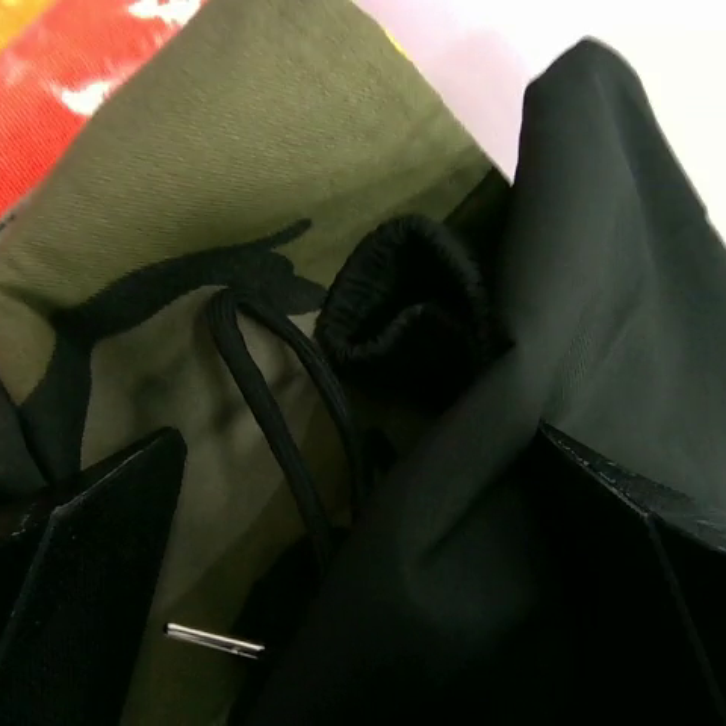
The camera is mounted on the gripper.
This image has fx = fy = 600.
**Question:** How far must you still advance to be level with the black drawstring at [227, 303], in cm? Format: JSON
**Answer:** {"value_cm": 1.1}

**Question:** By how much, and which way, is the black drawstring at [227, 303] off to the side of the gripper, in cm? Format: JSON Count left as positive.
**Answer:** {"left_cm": 2.6}

